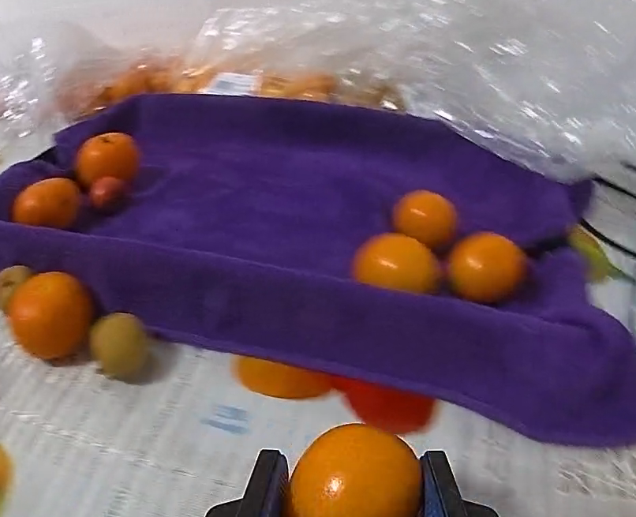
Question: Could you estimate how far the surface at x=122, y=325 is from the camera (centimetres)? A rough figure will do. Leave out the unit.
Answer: 18

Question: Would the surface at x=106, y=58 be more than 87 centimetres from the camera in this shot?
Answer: No.

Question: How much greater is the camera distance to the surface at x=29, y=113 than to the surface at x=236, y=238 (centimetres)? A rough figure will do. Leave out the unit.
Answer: 13

